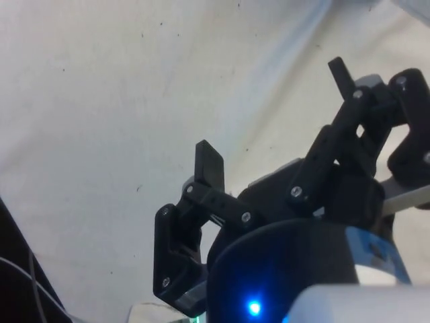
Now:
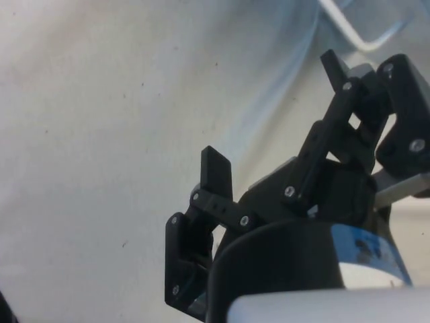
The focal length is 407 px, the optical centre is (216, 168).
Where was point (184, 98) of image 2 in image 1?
[203, 40]
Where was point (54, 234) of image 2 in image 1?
[69, 174]
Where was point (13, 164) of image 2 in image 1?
[29, 101]
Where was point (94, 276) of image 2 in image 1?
[107, 217]
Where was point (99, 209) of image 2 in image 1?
[114, 152]
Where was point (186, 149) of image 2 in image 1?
[203, 95]
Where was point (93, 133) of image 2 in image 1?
[110, 73]
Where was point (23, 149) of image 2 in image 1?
[39, 86]
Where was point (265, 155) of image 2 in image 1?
[283, 105]
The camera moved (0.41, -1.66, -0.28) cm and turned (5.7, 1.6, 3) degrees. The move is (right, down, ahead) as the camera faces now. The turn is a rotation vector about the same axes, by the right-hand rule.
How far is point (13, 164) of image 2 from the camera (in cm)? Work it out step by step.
In image 1: (29, 101)
Lens distortion: small
Corrected for the turn = (29, 101) rotated by (-5.7, -1.6, -3) degrees = (15, 152)
Shift in y = 152 - 164 = -12 px
Pixels from centre = 152 - 168 = -16 px
Depth = (focal length * move down - pixels from centre * move ahead) / shift = (407 * (-1.66) - (-16) * (-0.28)) / (-12) = (-675.62 - 4.48) / (-12) = -680.1 / (-12) = 56.7 cm
